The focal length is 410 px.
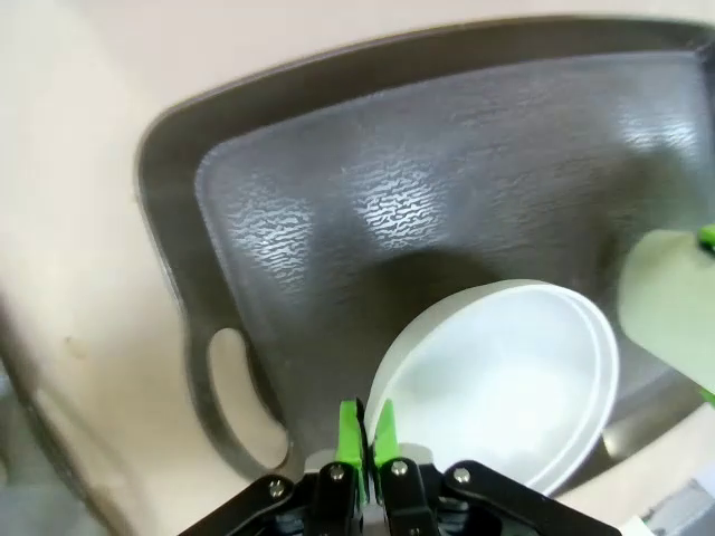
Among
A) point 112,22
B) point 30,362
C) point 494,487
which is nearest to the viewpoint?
point 494,487

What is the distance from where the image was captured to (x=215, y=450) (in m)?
0.21

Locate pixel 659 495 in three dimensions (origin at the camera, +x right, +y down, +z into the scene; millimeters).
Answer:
(352, 251, 317)

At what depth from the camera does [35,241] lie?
6.43 inches

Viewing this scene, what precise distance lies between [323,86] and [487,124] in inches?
3.37

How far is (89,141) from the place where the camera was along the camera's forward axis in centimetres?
15.9

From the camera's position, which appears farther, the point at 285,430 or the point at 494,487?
the point at 285,430

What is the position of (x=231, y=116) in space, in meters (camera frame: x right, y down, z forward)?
(-0.054, -0.072, 0.168)

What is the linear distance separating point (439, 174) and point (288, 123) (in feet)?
0.25

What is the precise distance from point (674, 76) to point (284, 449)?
0.36m

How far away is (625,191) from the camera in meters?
0.21

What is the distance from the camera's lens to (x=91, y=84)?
0.496 ft

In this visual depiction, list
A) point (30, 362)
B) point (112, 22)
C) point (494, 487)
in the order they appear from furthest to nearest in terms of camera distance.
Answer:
point (30, 362) > point (112, 22) > point (494, 487)

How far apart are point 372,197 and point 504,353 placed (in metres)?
0.09

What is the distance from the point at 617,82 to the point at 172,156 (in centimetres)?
25.5

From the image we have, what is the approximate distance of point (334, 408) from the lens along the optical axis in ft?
0.70

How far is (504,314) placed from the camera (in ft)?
0.53

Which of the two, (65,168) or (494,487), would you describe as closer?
(494,487)

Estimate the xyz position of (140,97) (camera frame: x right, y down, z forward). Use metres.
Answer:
(-0.099, -0.083, 0.159)

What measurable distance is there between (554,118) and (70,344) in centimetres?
29.3

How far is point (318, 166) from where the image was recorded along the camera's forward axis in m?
0.18

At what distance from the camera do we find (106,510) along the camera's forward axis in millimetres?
207

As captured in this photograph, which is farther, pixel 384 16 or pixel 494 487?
pixel 384 16
